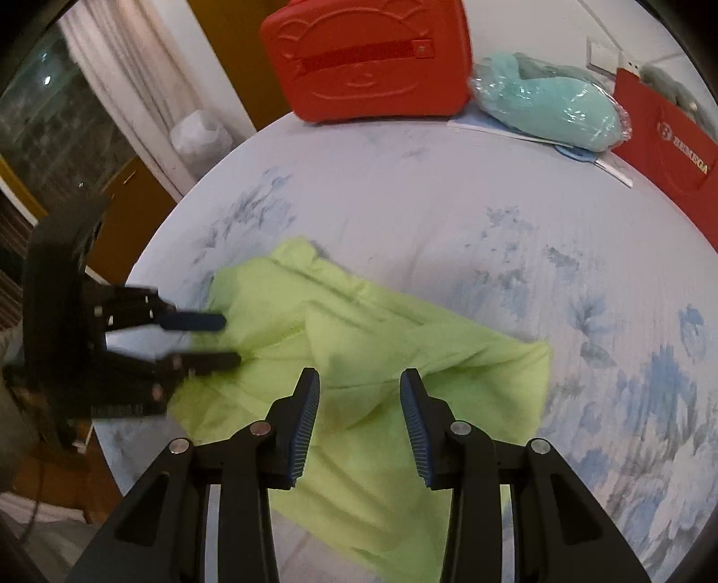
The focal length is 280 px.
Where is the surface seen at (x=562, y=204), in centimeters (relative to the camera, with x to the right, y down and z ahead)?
(21.5, -10.5, 21.7)

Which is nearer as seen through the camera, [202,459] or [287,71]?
[202,459]

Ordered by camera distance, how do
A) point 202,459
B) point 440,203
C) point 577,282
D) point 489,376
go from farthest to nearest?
1. point 440,203
2. point 577,282
3. point 489,376
4. point 202,459

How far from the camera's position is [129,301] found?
6.42 inches

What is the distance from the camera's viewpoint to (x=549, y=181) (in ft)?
0.770

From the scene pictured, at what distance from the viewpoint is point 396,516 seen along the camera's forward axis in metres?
0.135

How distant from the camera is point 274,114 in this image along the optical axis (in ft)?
2.467

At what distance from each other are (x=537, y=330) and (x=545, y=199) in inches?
6.04

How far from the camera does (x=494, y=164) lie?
0.872ft

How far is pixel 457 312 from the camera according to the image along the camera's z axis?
199 millimetres

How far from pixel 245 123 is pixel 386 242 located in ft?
3.942

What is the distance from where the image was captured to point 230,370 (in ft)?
0.672

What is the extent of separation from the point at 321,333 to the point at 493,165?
10.65 inches

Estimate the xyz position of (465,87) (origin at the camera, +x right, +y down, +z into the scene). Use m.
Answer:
(0.147, -0.294, 0.266)

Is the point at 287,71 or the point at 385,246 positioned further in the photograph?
the point at 287,71

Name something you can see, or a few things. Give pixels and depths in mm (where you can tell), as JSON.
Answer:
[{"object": "red case", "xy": [368, 58]}, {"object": "red bag", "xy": [668, 148]}, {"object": "floral sheet", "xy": [449, 215], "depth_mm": 244}]

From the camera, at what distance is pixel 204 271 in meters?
0.303

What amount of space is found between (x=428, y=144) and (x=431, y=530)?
0.400m
